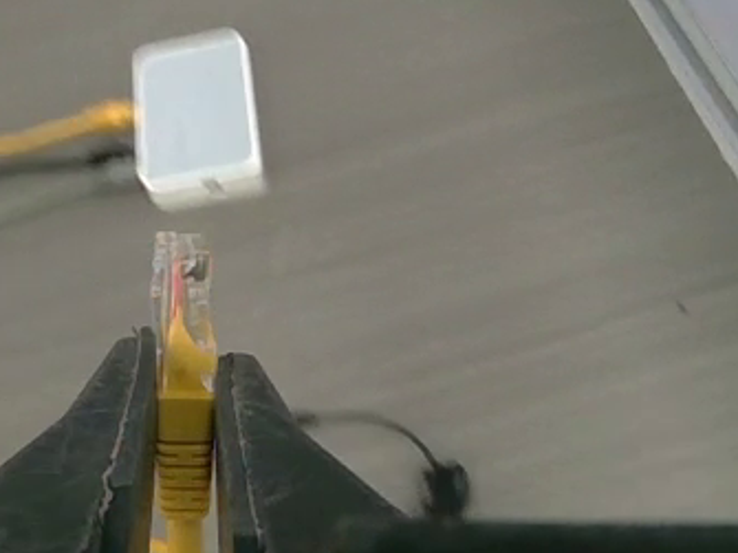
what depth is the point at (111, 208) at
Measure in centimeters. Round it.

~55 centimeters

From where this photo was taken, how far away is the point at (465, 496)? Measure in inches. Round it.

~18 inches

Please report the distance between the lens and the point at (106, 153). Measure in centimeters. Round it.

~55 centimeters

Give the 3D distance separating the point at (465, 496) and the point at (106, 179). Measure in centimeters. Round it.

~27 centimeters

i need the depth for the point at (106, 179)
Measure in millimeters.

~549 millimeters

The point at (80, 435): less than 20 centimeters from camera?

yes

